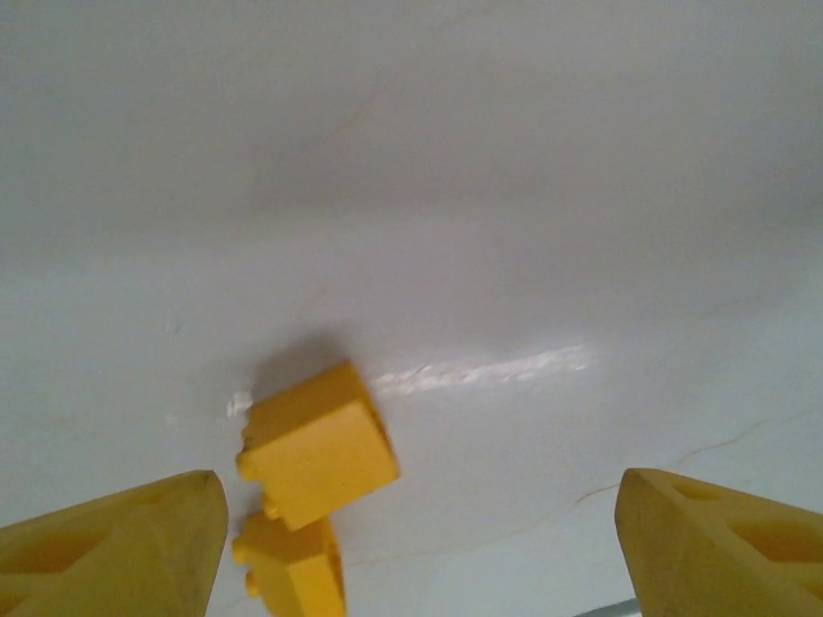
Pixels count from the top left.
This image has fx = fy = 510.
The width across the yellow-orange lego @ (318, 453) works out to 43 mm.
